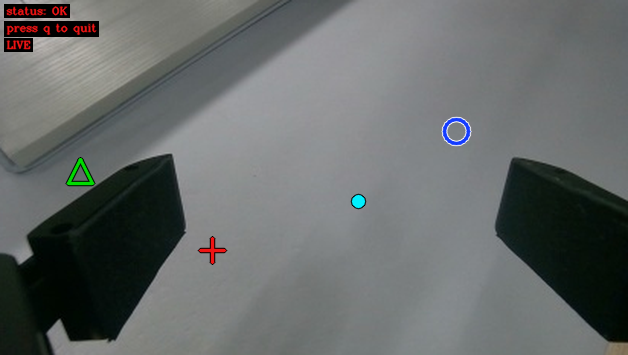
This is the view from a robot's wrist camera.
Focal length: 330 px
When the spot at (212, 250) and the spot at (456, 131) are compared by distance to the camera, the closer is the spot at (212, 250).
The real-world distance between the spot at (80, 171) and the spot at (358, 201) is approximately 15.2 cm.
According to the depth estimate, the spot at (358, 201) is 16.8 cm from the camera.
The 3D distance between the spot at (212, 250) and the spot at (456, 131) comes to 15.1 cm.
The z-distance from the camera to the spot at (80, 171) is 18.1 cm.
